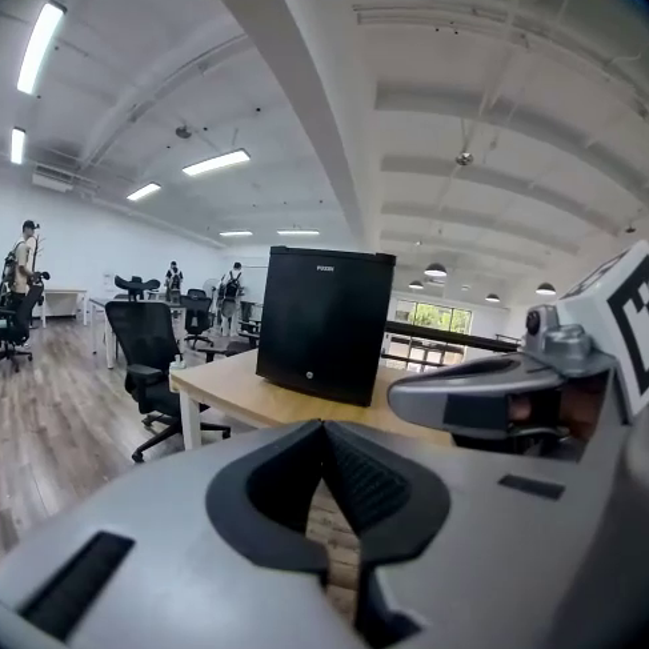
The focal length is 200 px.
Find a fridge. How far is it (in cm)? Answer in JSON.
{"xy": [324, 319], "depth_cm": 63.6}
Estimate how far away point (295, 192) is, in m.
4.374
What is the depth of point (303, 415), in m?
0.540
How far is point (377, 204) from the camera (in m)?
4.297
